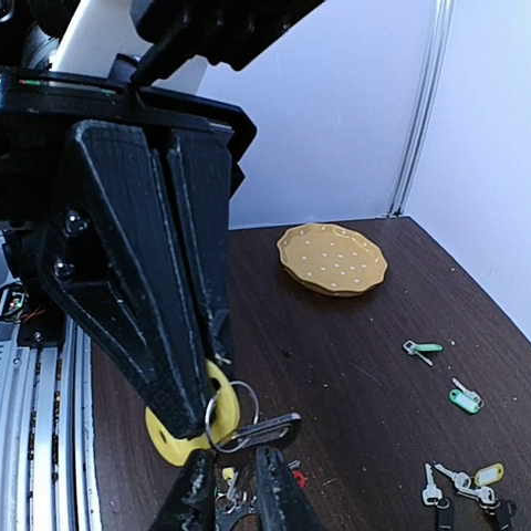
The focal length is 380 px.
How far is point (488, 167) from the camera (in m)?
0.583
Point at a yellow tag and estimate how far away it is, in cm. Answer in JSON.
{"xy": [491, 475], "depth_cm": 32.5}
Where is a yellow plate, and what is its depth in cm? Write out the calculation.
Location: (331, 259)
Endpoints: (278, 241), (383, 278)
Size in the image = √((383 − 278)² + (278 − 241)²) = 111 px
Actual size ≈ 19.4 cm
Distance from the camera = focal length × actual size / size in the image = 380 × 19.4 / 111 = 66.4 cm
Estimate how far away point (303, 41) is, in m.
0.592
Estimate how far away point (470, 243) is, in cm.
65.1
